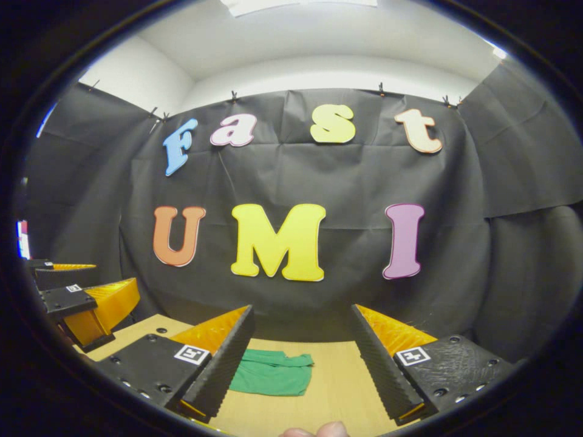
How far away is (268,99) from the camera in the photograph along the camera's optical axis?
937mm

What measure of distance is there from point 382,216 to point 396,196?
11.8 cm

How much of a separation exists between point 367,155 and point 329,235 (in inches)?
17.04

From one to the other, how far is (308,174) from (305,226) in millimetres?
245

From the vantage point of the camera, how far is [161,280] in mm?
710

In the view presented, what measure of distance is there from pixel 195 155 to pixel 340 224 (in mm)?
809

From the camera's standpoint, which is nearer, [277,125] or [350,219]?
[350,219]

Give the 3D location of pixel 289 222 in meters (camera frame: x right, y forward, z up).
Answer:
(-0.008, 0.704, -0.016)

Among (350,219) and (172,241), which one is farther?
(172,241)

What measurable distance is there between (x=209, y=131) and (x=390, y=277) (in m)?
1.190

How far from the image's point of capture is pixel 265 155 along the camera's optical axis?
2.667ft

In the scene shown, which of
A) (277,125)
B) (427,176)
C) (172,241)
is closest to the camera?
(427,176)

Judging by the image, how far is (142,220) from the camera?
80.1 centimetres

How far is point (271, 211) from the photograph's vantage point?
727 mm

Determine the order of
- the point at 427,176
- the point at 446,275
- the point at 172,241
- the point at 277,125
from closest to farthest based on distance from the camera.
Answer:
the point at 446,275, the point at 427,176, the point at 172,241, the point at 277,125

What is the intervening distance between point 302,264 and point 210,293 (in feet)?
1.299

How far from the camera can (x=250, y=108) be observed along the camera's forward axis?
0.946 meters

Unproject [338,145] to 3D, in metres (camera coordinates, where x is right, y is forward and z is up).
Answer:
(0.203, 0.785, 0.365)

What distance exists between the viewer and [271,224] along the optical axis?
71.5 cm

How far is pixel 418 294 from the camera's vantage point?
0.589 metres

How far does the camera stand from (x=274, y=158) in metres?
0.802

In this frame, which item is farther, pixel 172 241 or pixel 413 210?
pixel 172 241

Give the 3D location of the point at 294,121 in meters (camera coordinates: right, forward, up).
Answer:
(0.006, 0.855, 0.549)
